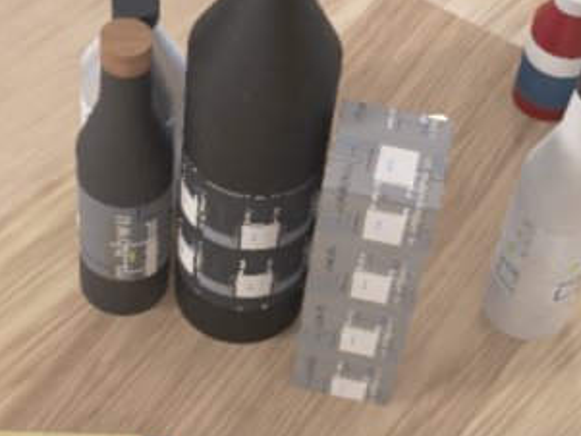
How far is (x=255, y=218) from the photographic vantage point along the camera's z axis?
36.73 inches

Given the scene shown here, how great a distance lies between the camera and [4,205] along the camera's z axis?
213.7cm

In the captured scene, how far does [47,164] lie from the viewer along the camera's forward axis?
218.8cm

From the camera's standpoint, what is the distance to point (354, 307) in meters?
0.941

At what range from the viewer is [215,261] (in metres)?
0.973

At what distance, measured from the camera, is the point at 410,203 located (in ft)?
2.815

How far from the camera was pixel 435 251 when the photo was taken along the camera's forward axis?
3.612 feet
